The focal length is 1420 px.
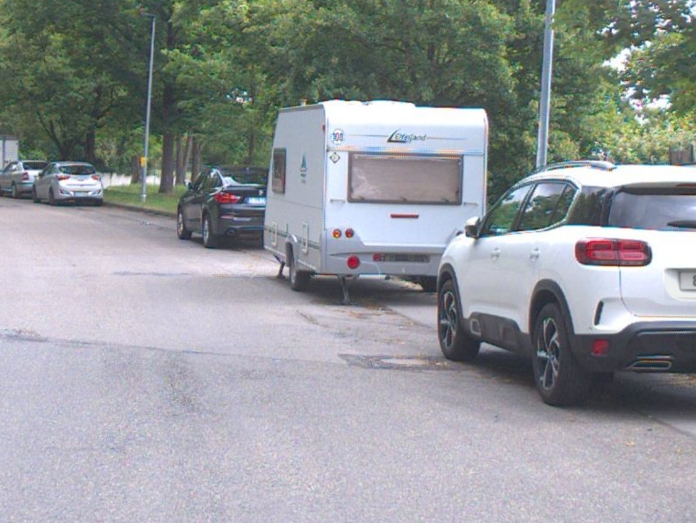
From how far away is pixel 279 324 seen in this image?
1549 cm

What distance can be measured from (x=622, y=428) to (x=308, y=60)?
19.6 m

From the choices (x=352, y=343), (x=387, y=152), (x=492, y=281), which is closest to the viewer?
(x=492, y=281)

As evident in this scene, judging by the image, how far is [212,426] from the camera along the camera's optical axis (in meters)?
9.07

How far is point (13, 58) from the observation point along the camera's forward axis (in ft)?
189

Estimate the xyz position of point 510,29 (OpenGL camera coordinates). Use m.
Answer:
(3.02, 4.13, -26.50)

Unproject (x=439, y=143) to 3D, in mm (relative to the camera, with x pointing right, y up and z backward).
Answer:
(1163, 1424, -18103)

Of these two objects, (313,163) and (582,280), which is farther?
(313,163)

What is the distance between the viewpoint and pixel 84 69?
58392mm

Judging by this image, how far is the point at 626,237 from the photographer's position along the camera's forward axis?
977cm

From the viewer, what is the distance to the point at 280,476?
7.53 metres

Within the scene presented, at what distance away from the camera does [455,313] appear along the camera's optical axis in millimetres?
12987

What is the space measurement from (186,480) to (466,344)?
19.1 feet

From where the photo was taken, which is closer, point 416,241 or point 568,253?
point 568,253

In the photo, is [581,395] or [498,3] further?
[498,3]

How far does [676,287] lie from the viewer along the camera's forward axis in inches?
382

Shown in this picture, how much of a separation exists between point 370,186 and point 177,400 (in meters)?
8.36

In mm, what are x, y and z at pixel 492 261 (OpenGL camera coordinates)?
(1195, 1, -11894)

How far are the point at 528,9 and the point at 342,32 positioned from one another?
15.7ft

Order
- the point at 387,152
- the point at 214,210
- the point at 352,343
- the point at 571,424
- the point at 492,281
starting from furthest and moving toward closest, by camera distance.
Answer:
the point at 214,210
the point at 387,152
the point at 352,343
the point at 492,281
the point at 571,424

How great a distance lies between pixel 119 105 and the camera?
198 feet

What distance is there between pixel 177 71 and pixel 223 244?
65.5 feet

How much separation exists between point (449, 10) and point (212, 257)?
6193mm
